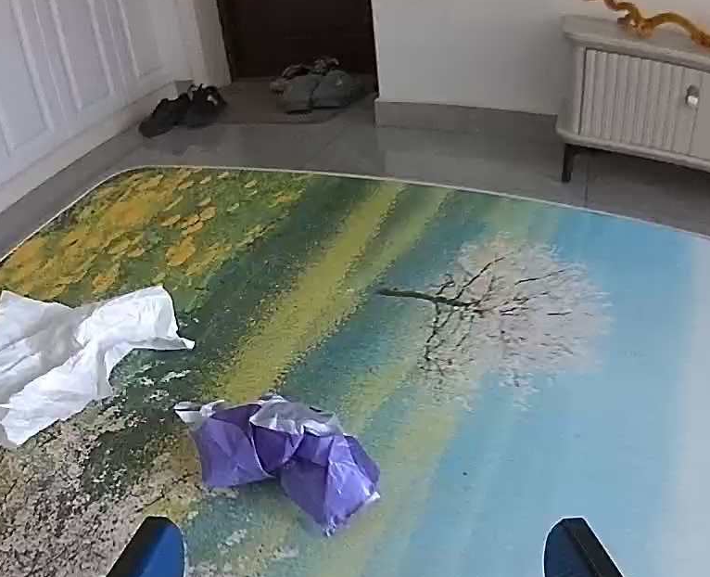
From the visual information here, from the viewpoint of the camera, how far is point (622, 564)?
0.168m

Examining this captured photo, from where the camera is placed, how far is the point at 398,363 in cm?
26.4

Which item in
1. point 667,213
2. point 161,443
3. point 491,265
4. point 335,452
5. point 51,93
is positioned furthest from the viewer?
point 51,93

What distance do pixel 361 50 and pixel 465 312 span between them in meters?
2.279

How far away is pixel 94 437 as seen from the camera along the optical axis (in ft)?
0.804

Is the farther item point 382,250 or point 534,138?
point 534,138

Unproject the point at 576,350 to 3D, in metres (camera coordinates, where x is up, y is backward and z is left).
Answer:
(-0.027, -0.258, -0.106)

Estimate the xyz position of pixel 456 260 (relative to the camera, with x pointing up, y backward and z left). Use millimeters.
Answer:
(17, -328, -58)

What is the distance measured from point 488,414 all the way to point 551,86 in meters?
1.566

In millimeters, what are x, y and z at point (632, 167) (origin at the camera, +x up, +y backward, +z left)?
(371, -1489, -789)

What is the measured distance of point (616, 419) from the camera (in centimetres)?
22.2

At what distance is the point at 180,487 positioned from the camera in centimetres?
21.7

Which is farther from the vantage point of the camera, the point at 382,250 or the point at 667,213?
the point at 667,213

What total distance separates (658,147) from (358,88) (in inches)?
46.96

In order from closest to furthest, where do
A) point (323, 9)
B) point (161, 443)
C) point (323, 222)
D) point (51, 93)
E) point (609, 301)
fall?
1. point (161, 443)
2. point (609, 301)
3. point (323, 222)
4. point (51, 93)
5. point (323, 9)

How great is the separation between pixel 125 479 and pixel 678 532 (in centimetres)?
22.7

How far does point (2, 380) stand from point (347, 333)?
0.610 feet

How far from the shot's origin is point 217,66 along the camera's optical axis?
8.377 ft

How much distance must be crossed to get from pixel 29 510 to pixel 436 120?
1.735 m

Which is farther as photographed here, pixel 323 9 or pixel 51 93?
pixel 323 9

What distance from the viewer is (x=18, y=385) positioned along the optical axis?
0.849ft

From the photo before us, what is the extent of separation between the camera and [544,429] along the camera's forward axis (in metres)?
0.222

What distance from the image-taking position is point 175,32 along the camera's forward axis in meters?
2.372
